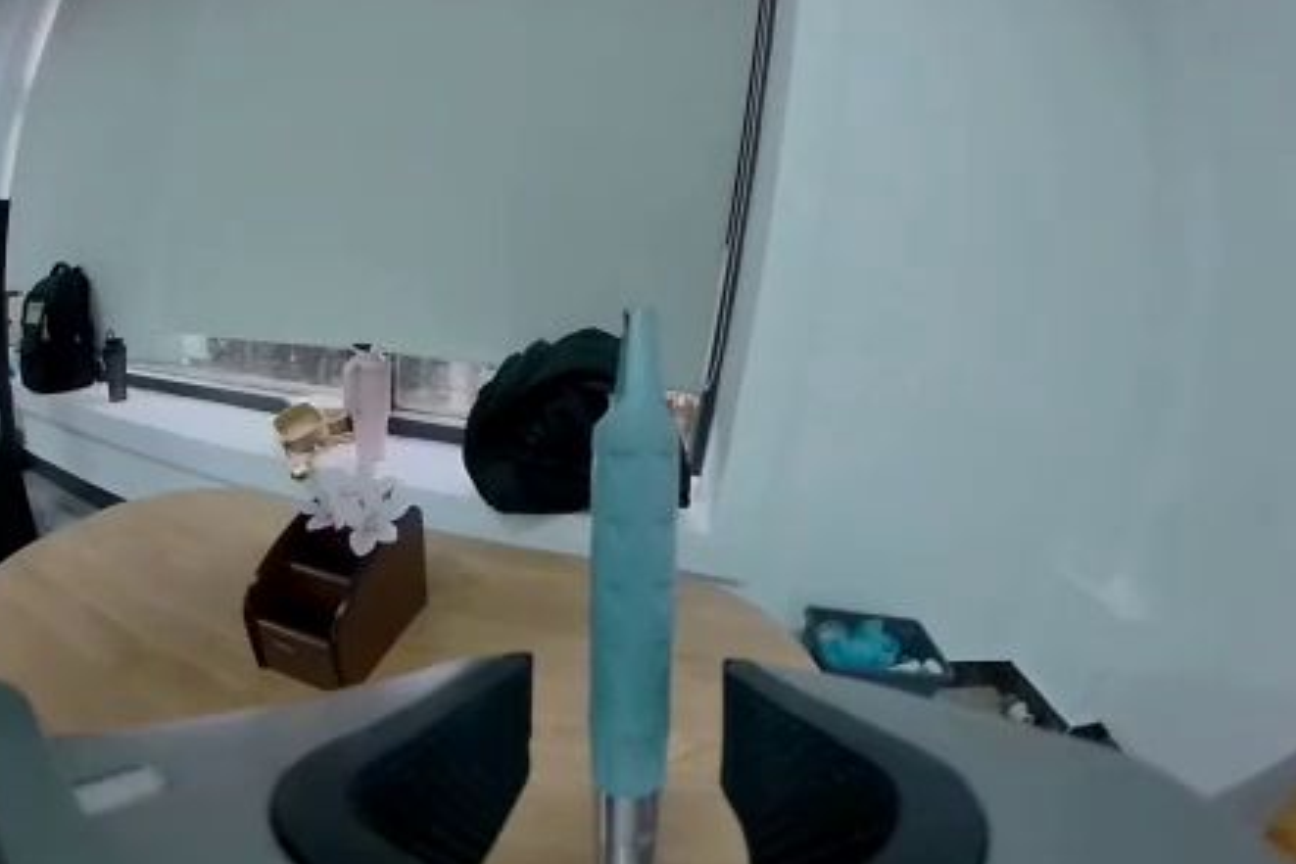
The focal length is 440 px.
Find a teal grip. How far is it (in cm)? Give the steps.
Position in the image: (636, 442)
Edges: (591, 551), (674, 553)
Span in pixels = sqrt((674 - 591)^2 + (553 - 551)^2) = 83 px
Real span ≈ 2.0 cm
Depth = focal length * real span / span in pixels = 440 * 2.0 / 83 = 10.6 cm
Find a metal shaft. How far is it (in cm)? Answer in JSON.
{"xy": [630, 824], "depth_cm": 10.7}
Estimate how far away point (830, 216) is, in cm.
68.4
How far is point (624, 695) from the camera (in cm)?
10.4
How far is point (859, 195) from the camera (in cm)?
66.9
